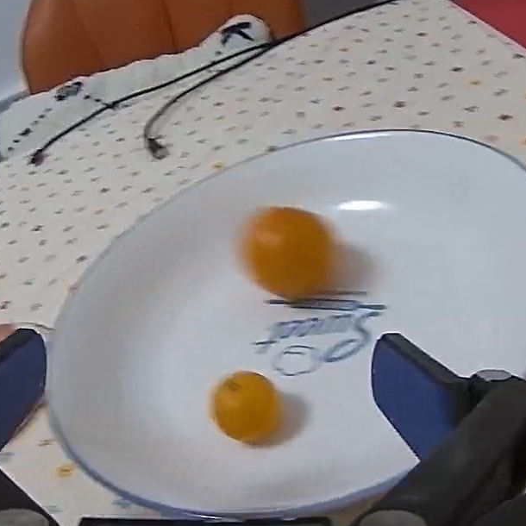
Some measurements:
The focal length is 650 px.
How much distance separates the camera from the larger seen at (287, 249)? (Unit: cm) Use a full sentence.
From where the picture was taken, the larger seen at (287, 249) is about 26.1 centimeters away.
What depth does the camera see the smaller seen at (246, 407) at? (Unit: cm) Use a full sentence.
From the lens, the smaller seen at (246, 407) is about 21.4 centimeters away.
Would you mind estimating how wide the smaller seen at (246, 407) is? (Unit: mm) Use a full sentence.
A grasp on the smaller seen at (246, 407) requires a jaw opening of about 27 millimeters.
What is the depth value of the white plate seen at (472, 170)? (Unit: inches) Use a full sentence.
The distance from the camera to the white plate seen at (472, 170) is 10.2 inches.
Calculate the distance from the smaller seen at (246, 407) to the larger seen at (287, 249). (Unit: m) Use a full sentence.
Measured point to point, the smaller seen at (246, 407) and the larger seen at (287, 249) are 0.072 meters apart.
